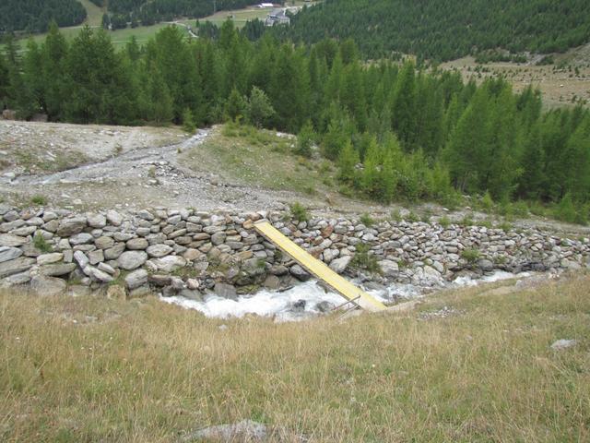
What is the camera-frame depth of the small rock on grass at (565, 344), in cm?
509.2
